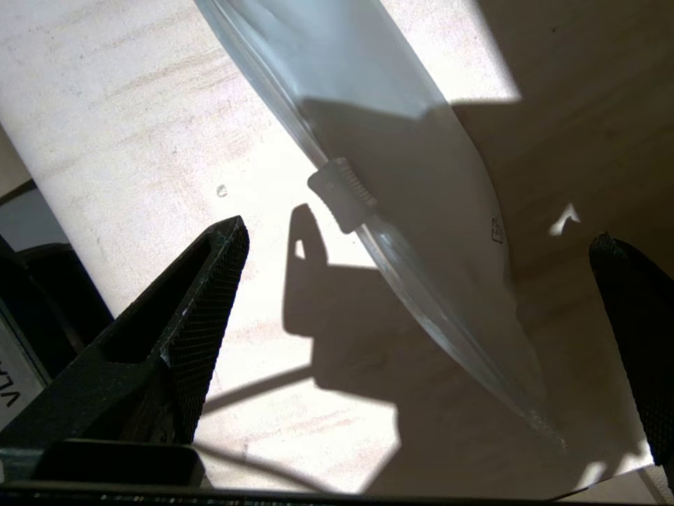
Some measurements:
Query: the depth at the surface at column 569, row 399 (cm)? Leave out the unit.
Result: 17.1
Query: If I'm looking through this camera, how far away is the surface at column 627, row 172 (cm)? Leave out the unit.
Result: 15.3
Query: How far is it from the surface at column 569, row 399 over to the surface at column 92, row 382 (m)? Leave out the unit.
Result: 0.167
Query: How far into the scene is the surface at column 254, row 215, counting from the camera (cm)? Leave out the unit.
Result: 18.6
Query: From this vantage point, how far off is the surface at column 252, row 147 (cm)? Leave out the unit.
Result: 18.1
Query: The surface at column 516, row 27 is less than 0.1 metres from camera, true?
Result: No
